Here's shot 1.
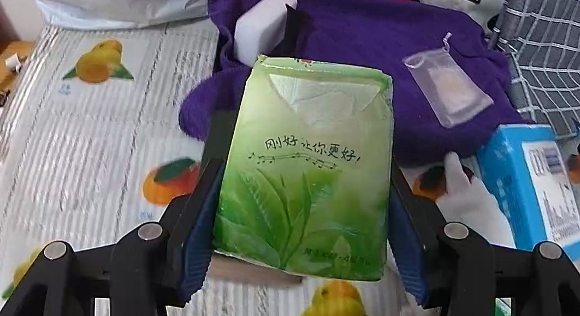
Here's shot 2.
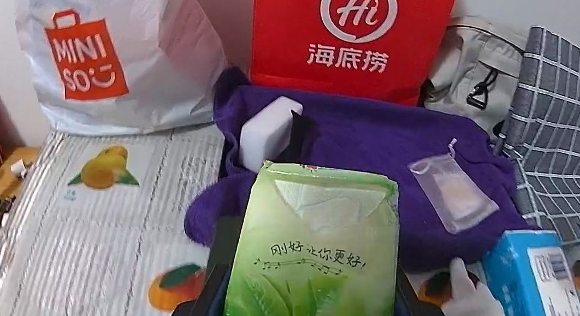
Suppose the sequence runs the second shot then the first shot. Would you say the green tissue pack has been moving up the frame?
yes
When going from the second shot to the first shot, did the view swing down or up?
down
